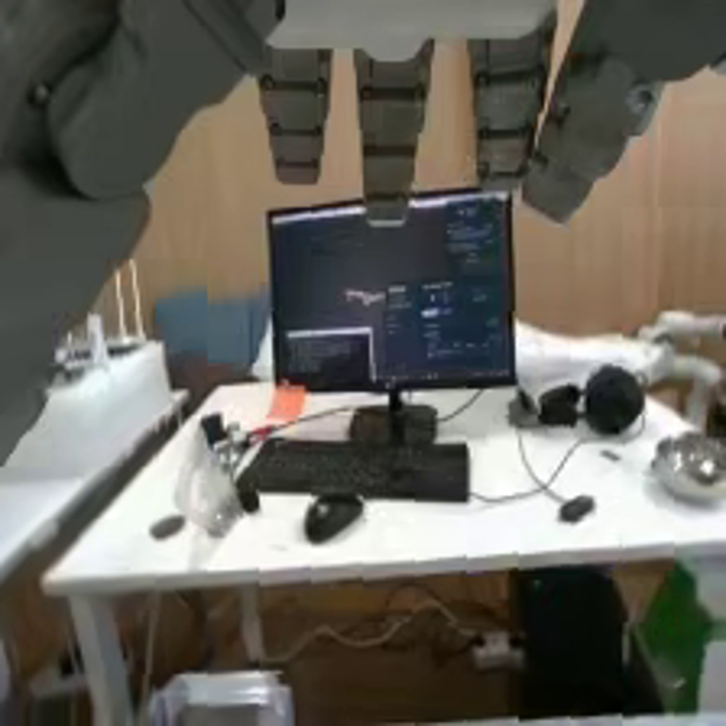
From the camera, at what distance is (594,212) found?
7.982 feet

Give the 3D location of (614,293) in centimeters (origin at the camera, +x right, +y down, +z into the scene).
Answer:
(140.4, -29.1, 251.4)

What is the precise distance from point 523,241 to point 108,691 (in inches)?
92.28

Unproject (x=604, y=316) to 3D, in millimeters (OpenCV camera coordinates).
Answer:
(1359, -195, 2535)

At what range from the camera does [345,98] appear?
2473 millimetres

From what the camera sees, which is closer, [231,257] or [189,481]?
[189,481]

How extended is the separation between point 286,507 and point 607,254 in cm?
234.1

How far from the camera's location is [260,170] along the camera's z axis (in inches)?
101.19

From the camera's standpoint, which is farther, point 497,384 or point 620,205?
point 620,205

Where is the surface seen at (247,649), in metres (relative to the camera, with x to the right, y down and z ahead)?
(-0.401, 0.730, 1.480)

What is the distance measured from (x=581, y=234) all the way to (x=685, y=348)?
826mm

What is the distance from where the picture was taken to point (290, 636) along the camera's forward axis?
5.061 ft

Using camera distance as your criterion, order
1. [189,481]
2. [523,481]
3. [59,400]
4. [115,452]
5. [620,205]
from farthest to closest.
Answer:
[620,205]
[115,452]
[59,400]
[523,481]
[189,481]

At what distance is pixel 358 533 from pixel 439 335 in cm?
39.5

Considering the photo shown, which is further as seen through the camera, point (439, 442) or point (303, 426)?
point (303, 426)

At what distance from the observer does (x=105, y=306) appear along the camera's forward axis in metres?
2.69

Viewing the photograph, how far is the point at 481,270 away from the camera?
947 millimetres

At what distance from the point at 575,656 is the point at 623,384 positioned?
42.3 centimetres

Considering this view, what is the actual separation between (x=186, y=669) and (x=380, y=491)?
1.08 metres

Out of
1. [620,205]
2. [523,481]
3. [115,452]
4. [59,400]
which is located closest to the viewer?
[523,481]

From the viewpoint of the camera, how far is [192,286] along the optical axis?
272.3cm

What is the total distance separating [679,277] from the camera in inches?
102.08

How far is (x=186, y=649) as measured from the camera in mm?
1518
